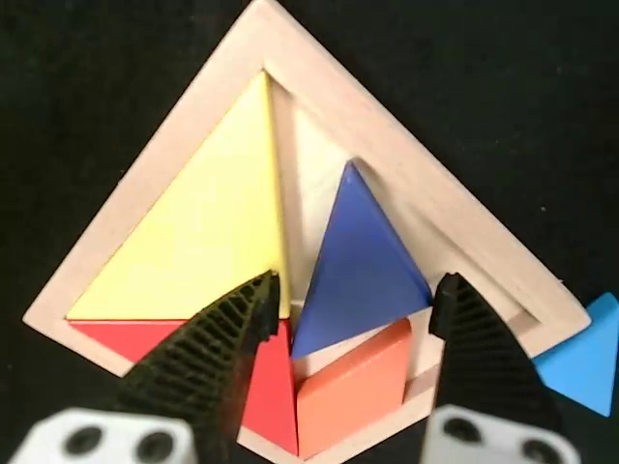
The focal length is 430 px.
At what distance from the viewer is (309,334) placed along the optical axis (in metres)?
0.135

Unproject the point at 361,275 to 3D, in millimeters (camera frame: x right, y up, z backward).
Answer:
(11, -12, -123)

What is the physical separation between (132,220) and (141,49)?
43 millimetres

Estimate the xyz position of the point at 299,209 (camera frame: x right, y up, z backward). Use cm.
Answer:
(-0.6, 0.6, -11.8)

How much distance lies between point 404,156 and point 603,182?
51 millimetres

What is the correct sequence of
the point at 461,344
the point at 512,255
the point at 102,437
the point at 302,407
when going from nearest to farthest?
1. the point at 102,437
2. the point at 461,344
3. the point at 512,255
4. the point at 302,407

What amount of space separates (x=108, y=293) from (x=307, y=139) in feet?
0.250

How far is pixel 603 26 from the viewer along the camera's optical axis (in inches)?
3.60

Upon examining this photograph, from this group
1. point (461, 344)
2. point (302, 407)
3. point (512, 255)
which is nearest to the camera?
point (461, 344)

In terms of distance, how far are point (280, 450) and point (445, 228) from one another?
110 millimetres

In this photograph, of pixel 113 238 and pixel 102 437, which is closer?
pixel 102 437

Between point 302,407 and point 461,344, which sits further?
point 302,407

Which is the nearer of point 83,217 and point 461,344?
point 461,344

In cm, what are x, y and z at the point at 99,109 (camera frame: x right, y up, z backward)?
(-5.4, 3.0, -10.7)

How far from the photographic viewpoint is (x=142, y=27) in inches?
3.81

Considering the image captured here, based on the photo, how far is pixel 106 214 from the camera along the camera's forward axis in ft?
0.381

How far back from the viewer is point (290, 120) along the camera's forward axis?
4.15 inches

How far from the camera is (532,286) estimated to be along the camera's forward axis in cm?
12.2

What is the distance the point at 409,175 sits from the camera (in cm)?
10.8

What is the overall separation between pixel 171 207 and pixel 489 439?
89mm

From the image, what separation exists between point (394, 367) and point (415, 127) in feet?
0.253

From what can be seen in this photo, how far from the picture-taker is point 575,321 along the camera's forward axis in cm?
12.6

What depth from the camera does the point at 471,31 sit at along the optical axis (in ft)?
0.307
